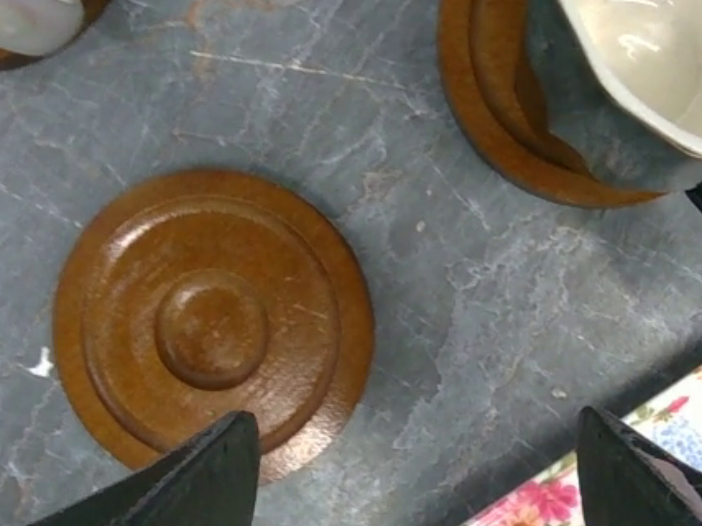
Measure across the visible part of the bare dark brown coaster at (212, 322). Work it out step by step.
True span: about 10.8 cm
Opposite edges: (54, 305), (372, 340)
Span in the image = sqrt((372 - 54)^2 + (340 - 305)^2) = 320 px
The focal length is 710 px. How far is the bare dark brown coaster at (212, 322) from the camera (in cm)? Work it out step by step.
Depth = focal length * true span / span in the image = 710 * 10.8 / 320 = 24.0 cm
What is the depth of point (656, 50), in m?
0.226
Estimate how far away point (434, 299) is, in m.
0.245
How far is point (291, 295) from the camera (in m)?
0.238
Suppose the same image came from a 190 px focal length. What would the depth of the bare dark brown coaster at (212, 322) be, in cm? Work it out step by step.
Depth = focal length * true span / span in the image = 190 * 10.8 / 320 = 6.4 cm
